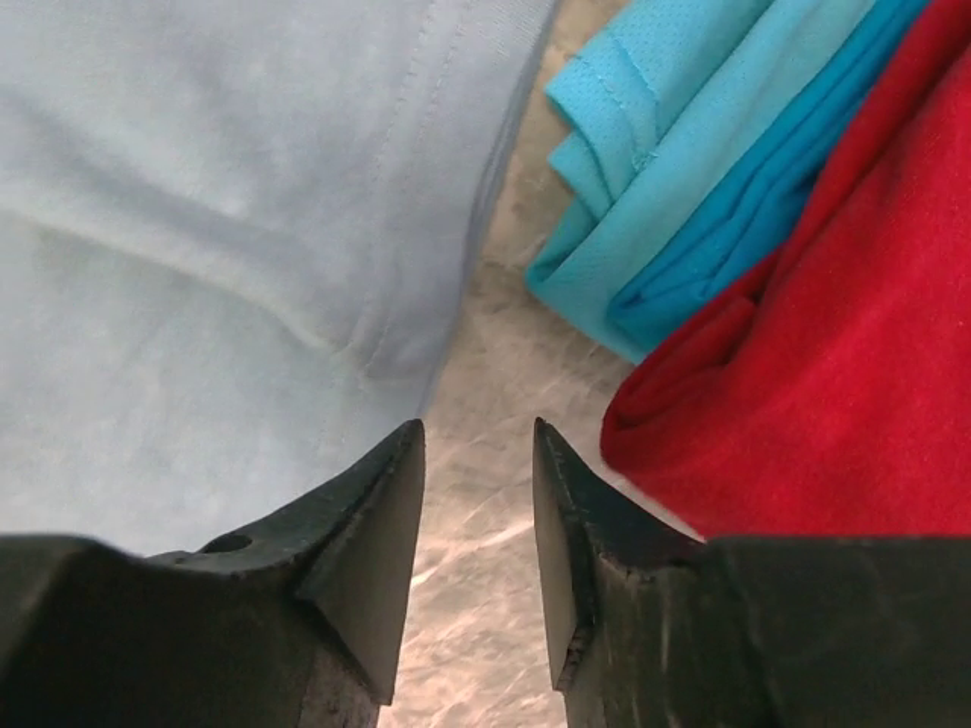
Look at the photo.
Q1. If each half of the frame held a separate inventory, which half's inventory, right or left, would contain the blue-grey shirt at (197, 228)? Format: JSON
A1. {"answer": "left"}

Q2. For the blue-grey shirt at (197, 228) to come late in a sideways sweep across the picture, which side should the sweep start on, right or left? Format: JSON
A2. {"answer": "right"}

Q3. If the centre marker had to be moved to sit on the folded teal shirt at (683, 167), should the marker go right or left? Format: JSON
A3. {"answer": "right"}

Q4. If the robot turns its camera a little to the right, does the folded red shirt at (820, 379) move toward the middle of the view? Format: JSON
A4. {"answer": "yes"}

